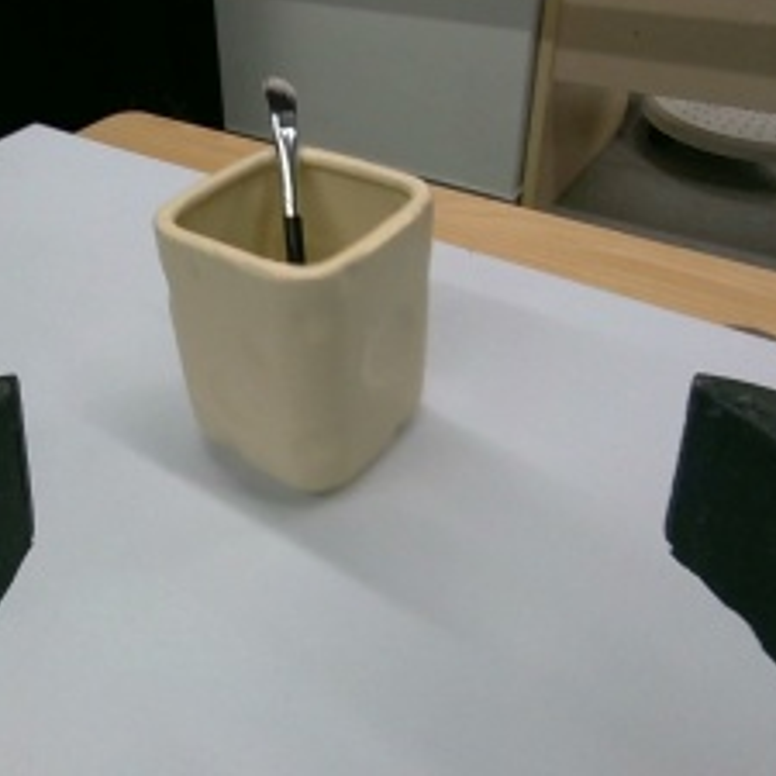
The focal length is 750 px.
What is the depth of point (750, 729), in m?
0.22
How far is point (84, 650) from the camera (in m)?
0.26
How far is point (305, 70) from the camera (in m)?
1.64
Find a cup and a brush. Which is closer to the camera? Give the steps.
Cup: pixel (298, 319), depth ≈ 23.5 cm
Brush: pixel (287, 156), depth ≈ 29.0 cm
Depths: 23.5 < 29.0
Closer: cup
